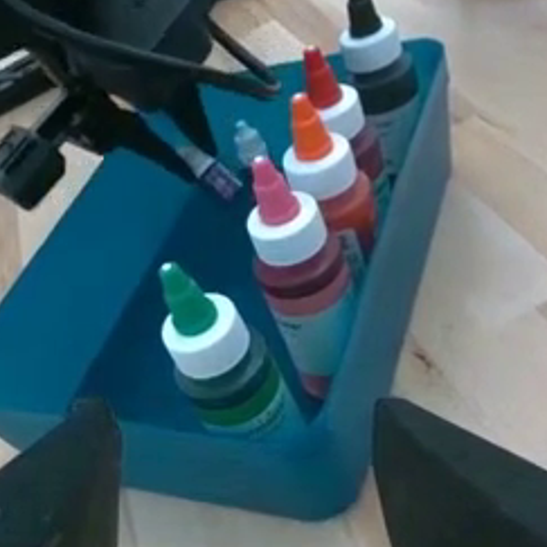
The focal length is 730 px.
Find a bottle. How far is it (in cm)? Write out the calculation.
Pixel: (302, 273)
Edge pixels: (264, 290), (342, 256)
Size in pixels = √((342 − 264)² + (290 − 256)²) = 85 px
Actual size ≈ 3.2 cm
Distance = focal length × actual size ÷ size in pixels = 730 × 3.2 ÷ 85 = 27.5 cm
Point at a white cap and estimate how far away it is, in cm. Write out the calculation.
Pixel: (208, 352)
Edge pixels: (171, 358), (240, 320)
Size in pixels = √((240 − 171)² + (358 − 320)²) = 79 px
Actual size ≈ 2.7 cm
Distance = focal length × actual size ÷ size in pixels = 730 × 2.7 ÷ 79 = 24.9 cm
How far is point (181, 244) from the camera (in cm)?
46.0
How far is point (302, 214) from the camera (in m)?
0.27
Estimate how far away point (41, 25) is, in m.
0.29
